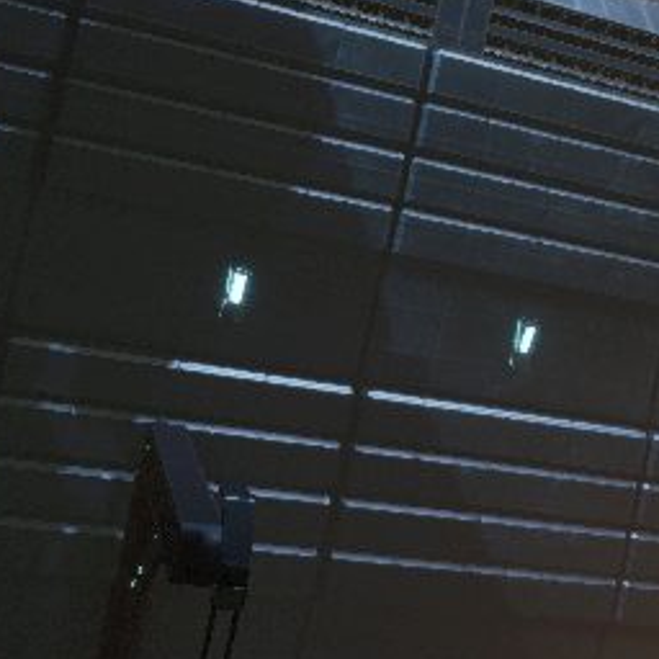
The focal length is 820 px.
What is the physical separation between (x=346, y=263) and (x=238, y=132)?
9.82 feet

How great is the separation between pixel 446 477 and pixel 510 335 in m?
2.75

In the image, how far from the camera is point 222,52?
12.6 m

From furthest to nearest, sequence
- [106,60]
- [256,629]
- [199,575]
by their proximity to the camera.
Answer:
[256,629] > [106,60] > [199,575]

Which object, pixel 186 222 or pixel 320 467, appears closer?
pixel 186 222

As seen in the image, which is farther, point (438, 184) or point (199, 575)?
point (438, 184)

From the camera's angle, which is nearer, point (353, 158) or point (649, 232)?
point (353, 158)

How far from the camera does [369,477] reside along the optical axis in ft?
49.8

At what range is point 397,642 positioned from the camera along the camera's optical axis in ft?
53.8

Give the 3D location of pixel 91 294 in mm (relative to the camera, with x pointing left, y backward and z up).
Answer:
(3822, -13035, 611)

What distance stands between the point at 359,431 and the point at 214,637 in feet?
13.8

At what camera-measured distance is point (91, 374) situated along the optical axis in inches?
518

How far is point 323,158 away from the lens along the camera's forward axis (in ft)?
44.2

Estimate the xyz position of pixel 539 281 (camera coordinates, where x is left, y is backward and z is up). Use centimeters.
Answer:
(-371, -1535, 99)

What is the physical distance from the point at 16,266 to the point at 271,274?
13.6ft

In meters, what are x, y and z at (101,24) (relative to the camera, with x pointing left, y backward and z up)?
(3.53, -11.82, 4.71)

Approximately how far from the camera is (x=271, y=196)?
13358mm

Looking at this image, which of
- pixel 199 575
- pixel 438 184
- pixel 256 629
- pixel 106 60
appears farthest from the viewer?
pixel 256 629

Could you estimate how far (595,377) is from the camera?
16.5 m

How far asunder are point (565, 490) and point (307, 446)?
16.7 ft

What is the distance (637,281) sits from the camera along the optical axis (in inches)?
630

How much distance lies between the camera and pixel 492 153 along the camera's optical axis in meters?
14.4

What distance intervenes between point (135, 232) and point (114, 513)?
449cm
